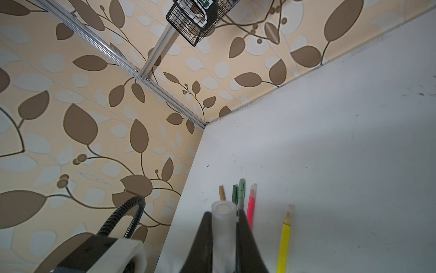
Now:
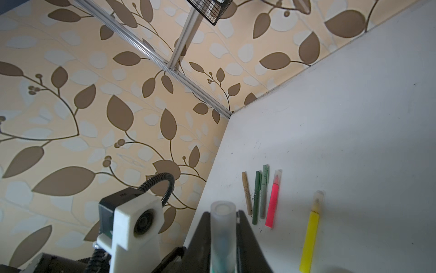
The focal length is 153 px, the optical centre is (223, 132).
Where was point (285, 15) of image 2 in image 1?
[258, 42]
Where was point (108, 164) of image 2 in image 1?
[65, 184]
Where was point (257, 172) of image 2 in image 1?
[234, 186]
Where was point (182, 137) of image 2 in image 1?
[154, 149]
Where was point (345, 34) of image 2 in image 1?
[306, 64]
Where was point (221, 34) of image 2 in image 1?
[198, 50]
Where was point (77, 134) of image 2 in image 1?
[22, 150]
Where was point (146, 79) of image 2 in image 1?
[113, 86]
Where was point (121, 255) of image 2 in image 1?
out of view
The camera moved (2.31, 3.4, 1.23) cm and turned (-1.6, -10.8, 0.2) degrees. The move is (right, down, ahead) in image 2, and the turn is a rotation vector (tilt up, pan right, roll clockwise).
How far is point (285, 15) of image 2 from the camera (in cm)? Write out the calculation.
Match in image 1: (258, 42)
Lens distortion: small, but non-square pixels can throw off triangulation
Depth ≈ 47.4 cm
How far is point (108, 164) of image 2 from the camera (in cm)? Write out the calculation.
Match in image 1: (65, 184)
Lens distortion: small
Corrected for the turn = (65, 184) rotated by (1.6, 10.8, -0.2) degrees = (116, 172)
Shift in x = 116 - 108 = 8 px, too small to triangulate
Depth ≈ 60.6 cm
